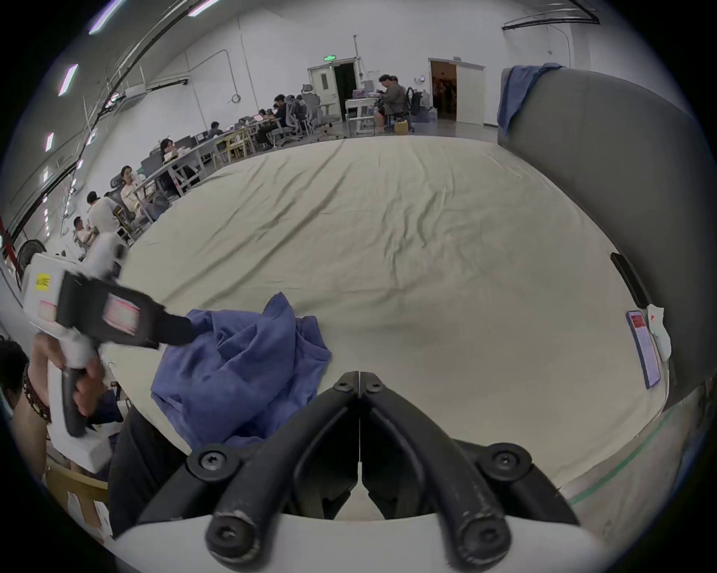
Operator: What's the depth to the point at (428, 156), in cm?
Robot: The depth is 68.7 cm.
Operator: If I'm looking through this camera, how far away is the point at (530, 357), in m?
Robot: It's about 0.201 m away.
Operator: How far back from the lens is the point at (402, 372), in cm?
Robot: Roughly 22.2 cm.
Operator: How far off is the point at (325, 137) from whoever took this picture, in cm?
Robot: It's about 340.1 cm away.
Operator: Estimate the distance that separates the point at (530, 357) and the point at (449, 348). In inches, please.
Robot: Somewhere around 4.5 in.
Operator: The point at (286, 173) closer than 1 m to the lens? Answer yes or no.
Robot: Yes
